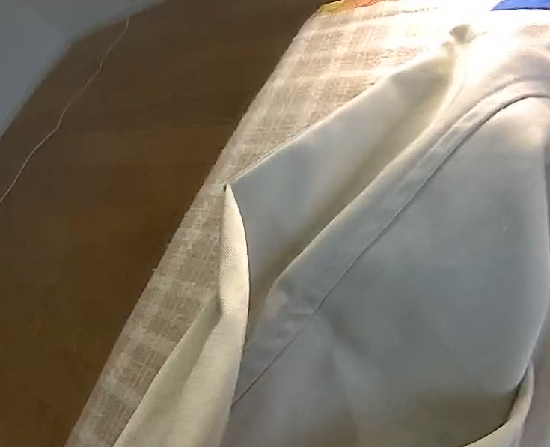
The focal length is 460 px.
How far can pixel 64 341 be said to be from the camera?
82.2 cm

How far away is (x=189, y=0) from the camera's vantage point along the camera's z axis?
5.344ft

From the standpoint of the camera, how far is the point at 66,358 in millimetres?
795

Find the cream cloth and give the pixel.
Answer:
(379, 286)

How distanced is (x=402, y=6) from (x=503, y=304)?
11.45 inches

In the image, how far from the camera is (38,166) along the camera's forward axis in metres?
1.454

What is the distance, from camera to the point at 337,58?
1.142ft

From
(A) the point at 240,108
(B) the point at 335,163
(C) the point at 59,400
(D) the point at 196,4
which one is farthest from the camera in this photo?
(D) the point at 196,4

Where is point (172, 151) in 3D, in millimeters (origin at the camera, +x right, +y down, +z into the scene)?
(-221, -165, 1017)

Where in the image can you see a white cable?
[6,193]

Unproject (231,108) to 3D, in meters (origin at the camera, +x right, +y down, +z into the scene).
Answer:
(-0.084, -0.255, 0.997)

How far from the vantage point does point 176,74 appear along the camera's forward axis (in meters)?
1.260

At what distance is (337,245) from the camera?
153 millimetres

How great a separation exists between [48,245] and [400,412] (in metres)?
1.123

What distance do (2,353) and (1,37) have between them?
1916mm

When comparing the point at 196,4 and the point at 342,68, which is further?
the point at 196,4

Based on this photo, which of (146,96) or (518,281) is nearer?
(518,281)

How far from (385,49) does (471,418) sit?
0.867ft

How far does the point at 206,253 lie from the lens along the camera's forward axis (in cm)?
29.4
